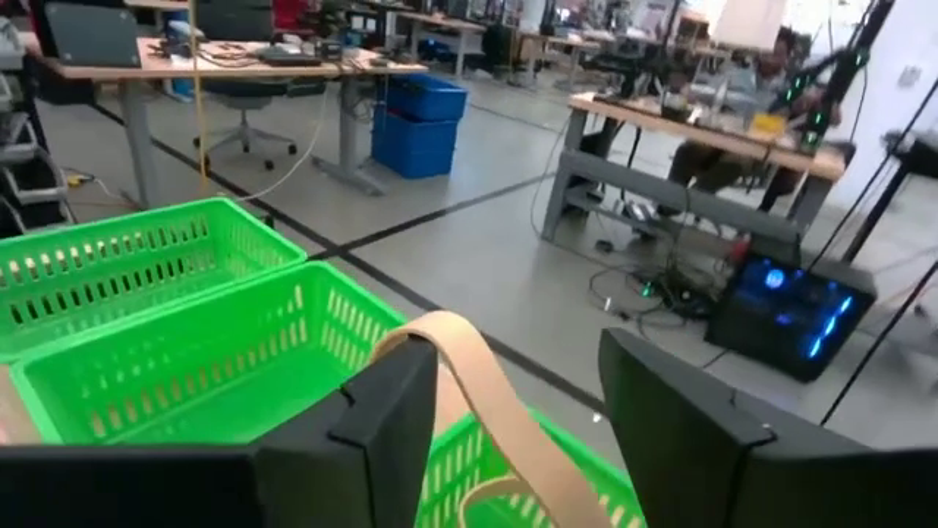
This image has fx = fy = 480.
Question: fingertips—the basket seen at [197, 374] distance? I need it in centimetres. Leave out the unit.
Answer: 22.5

